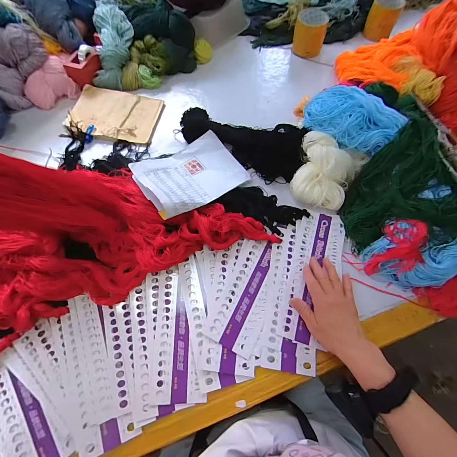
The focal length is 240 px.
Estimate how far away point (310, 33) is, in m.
0.65
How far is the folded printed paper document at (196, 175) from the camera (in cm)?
49.5
